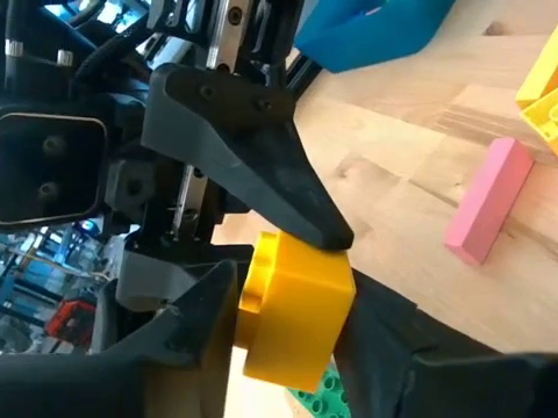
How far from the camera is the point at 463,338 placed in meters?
0.06

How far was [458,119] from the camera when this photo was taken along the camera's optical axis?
0.31m

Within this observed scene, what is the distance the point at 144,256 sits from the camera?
0.456ft

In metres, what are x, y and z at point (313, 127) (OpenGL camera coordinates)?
(0.043, 0.105, -0.488)

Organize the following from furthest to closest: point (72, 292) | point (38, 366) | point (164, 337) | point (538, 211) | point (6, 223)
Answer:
point (72, 292) → point (538, 211) → point (6, 223) → point (164, 337) → point (38, 366)

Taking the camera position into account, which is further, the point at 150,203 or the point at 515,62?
the point at 515,62

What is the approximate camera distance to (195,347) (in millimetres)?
59

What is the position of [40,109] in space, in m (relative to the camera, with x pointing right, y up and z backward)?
(-0.085, 0.035, -0.127)

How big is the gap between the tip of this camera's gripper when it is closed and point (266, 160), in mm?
37

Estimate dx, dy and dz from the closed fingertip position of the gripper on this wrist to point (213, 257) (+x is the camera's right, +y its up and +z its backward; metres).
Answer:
(-0.028, 0.000, -0.043)

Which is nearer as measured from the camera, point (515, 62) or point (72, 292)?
point (515, 62)

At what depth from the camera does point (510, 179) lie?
234mm

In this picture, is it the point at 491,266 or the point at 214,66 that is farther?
the point at 491,266

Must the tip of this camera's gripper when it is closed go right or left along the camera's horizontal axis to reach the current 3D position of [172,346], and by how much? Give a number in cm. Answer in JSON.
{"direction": "left", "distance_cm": 1.8}

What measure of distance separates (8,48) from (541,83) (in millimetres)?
290

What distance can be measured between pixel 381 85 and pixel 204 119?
34.6cm

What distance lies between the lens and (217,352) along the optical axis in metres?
0.07

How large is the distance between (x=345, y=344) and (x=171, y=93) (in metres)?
0.09

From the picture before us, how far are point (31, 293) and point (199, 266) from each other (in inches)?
177.60

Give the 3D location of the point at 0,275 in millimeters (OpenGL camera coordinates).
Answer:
(-2821, -678, -3563)

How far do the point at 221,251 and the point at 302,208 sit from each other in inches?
2.72

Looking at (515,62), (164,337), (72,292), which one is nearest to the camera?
(164,337)

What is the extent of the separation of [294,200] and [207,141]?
0.119 ft

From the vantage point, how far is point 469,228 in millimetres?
224

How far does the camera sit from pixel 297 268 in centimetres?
8.7

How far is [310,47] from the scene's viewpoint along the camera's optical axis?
477 millimetres

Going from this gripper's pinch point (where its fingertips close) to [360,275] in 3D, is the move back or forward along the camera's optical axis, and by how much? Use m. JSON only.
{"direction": "back", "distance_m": 0.018}
